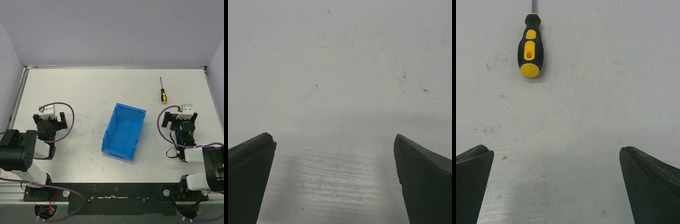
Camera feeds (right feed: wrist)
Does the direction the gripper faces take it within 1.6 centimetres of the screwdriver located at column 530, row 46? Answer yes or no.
no

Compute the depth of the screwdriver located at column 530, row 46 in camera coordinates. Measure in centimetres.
25.1 centimetres

